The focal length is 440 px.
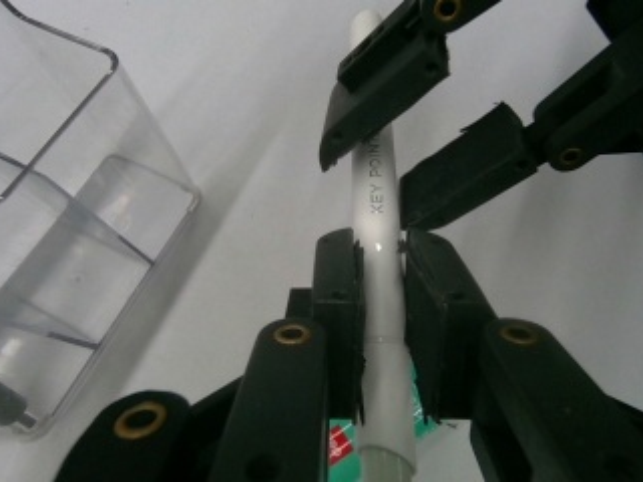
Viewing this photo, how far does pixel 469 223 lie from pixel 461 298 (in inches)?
5.66

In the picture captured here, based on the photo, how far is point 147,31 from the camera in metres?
0.258

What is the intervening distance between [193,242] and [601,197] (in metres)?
0.194

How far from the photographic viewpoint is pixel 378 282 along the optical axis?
8.7 centimetres

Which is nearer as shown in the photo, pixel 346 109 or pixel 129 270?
pixel 346 109

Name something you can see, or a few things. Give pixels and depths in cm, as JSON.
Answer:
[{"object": "white pen", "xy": [372, 171], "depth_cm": 11.0}]

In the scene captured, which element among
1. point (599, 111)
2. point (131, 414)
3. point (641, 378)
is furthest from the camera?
point (641, 378)

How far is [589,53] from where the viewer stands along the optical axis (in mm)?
236

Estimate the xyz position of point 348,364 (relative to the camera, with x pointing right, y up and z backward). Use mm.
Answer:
(5, -21, -74)

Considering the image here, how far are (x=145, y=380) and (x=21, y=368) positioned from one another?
0.178 feet

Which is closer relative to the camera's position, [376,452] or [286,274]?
[376,452]

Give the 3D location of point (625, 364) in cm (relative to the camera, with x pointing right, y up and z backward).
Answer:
(12.5, -5.1, -17.4)

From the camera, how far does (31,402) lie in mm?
182

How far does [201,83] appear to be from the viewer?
242 millimetres

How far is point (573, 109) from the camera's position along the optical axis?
0.114 metres

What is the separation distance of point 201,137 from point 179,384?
0.401 feet

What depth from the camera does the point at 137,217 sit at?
17.6 cm

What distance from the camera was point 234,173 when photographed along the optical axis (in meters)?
0.219
